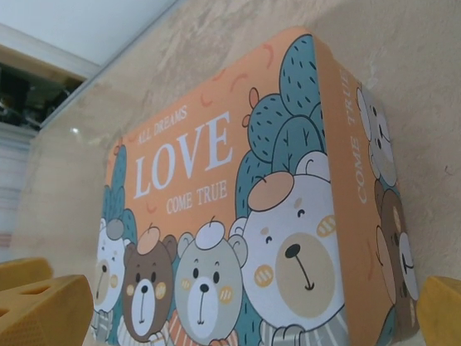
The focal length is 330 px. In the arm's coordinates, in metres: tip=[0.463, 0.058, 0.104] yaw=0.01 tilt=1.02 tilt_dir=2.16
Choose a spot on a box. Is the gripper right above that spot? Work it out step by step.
Box: at (254, 249)
Spot straight below the gripper: (289, 290)
Error right in the image ≈ -0.015 m
Error up in the image ≈ 0.014 m
Image right, in the arm's axes = (cos(yaw), sin(yaw)) = (cos(0.01), sin(0.01)) = (1.000, 0.010)
Image up, in the arm's axes = (-sin(yaw), cos(yaw)) = (-0.010, 1.000)
Move = error right × image right + error up × image up = -0.015 × (1.000, 0.010) + 0.014 × (-0.010, 1.000) = (-0.015, 0.014) m
New position = tip + move = (0.463, 0.058) + (-0.015, 0.014) = (0.448, 0.072) m
Length of the move = √((-0.015)² + 0.014²) = 0.021 m
Lined up (within 0.02 m)? 0.021 ≥ 0.02, so no
